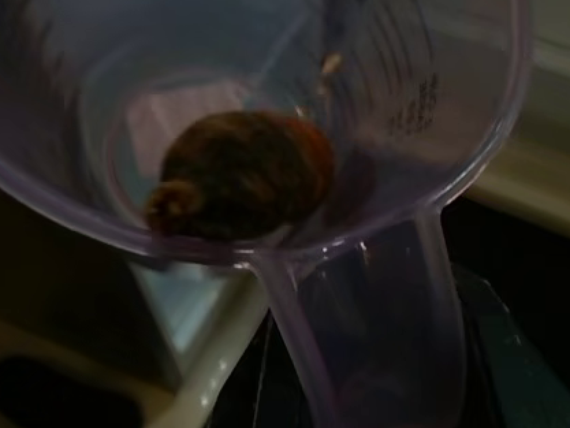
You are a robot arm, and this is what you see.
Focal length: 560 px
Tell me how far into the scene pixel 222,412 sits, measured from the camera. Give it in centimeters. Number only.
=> 6.9
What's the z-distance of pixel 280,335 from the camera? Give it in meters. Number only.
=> 0.075
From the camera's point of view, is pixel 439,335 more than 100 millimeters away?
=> no
